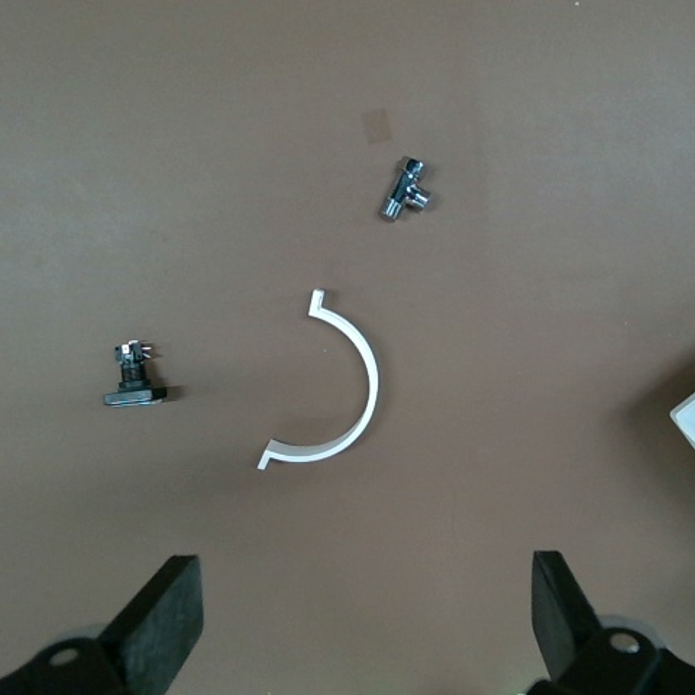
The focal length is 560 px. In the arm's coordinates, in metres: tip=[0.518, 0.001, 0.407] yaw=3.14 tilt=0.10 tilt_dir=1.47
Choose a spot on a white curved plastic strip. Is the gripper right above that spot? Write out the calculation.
White curved plastic strip: pixel (283, 452)
Where the gripper would land: (399, 337)
Offset right in the picture ≈ -0.124 m
Offset up in the picture ≈ -0.116 m
Picture right, in the arm's axes = (cos(yaw), sin(yaw)) = (cos(3.14), sin(3.14)) = (-1.000, 0.002)
Picture up, in the arm's axes = (-sin(yaw), cos(yaw)) = (-0.002, -1.000)
Move = offset right × picture right + offset up × picture up = -0.124 × (-1.000, 0.002) + (-0.116) × (-0.002, -1.000) = (0.124, 0.116) m
Goal = tip + move = (0.518, 0.001) + (0.124, 0.116) = (0.642, 0.117) m
Length of the move = √(0.124² + 0.116²) = 0.170 m
Lined up (within 0.02 m)? 0.170 ≥ 0.02, so no
